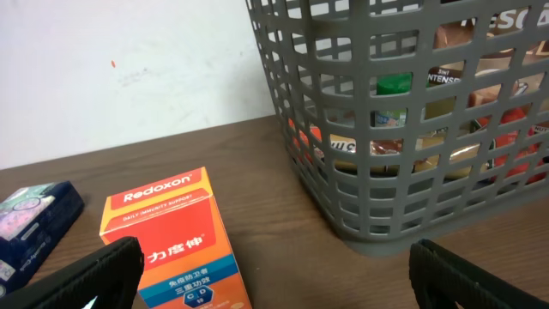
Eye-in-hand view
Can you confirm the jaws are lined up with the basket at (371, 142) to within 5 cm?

no

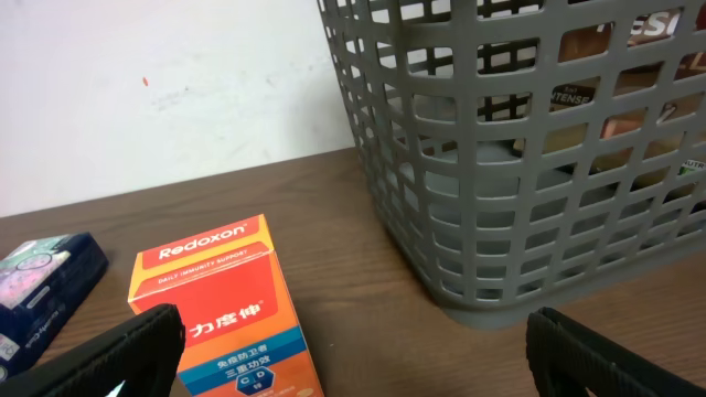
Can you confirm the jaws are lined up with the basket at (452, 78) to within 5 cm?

no

